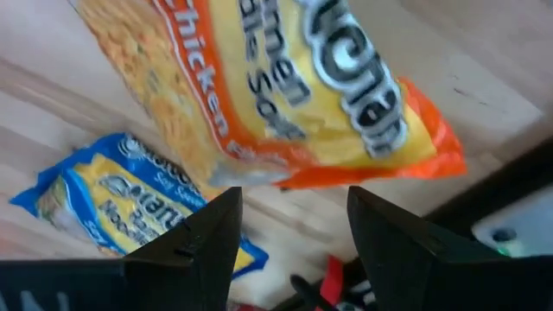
Need to know how much deeper pixel (226, 147) is than pixel (378, 80).
Roughly 1.1in
Find the distance between pixel (61, 49) and the camera.
Roughly 5.3in
Range to pixel (102, 78)?
Roughly 5.6in
please estimate depth for pixel (321, 216)
Roughly 7.2in
Work out how far pixel (85, 104) is from the camera's viewpoint.
Roughly 6.1in
Tell me if pixel (150, 186) is nearer to the camera than 4in. Return a boolean.
False
